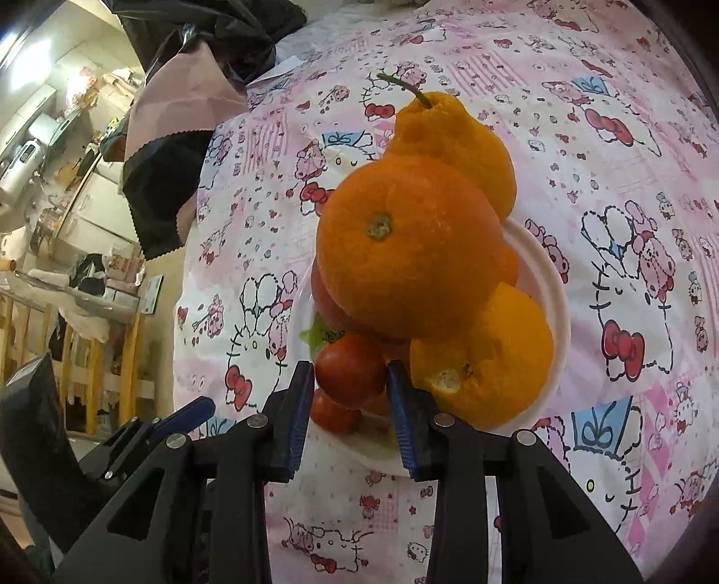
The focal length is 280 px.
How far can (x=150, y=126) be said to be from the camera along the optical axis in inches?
11.69

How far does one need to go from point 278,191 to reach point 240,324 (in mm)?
163

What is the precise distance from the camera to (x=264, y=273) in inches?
10.82

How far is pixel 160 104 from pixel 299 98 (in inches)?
10.08

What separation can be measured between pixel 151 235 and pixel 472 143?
1.773 feet

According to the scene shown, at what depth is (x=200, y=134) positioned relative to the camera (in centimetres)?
37.7

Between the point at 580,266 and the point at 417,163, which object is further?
the point at 580,266

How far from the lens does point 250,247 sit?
11.76 inches

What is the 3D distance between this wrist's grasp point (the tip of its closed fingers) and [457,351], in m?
0.051

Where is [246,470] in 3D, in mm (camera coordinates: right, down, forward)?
(-26, 44, 58)

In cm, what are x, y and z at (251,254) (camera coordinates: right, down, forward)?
(-10.8, -4.9, 29.3)

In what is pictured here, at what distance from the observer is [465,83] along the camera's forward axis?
0.787 feet

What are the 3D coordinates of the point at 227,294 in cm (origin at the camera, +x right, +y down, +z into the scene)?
(-13.7, -0.4, 29.5)

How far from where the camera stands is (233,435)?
0.070 m

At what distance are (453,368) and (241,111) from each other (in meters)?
0.578

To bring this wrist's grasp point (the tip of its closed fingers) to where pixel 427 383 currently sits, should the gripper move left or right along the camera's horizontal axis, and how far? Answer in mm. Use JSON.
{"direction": "right", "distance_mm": 38}

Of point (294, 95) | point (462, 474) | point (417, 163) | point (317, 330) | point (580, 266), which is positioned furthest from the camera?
point (294, 95)

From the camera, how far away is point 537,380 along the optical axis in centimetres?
10.6

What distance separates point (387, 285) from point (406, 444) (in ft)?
0.162

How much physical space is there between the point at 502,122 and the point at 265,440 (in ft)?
1.036

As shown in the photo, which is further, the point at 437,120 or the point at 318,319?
the point at 318,319

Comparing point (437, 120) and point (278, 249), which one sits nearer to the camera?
point (437, 120)

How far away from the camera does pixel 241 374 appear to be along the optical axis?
249mm

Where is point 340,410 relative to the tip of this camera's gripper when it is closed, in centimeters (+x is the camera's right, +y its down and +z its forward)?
(-0.6, 3.2, 3.1)

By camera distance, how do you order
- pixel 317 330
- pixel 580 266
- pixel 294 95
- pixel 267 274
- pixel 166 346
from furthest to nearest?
pixel 166 346 → pixel 294 95 → pixel 267 274 → pixel 317 330 → pixel 580 266

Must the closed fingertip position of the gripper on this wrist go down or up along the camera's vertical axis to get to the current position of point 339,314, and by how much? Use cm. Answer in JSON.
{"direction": "up", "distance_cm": 2.7}

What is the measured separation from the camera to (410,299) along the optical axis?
7.5 centimetres
